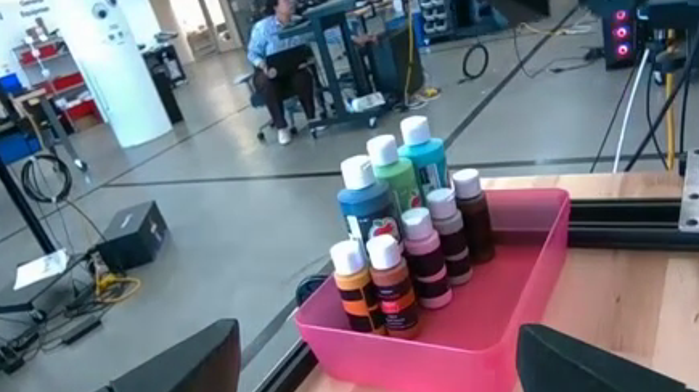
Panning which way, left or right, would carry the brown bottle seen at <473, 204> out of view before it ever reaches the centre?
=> Left.
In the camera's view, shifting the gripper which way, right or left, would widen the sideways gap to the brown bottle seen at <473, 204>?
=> Left.
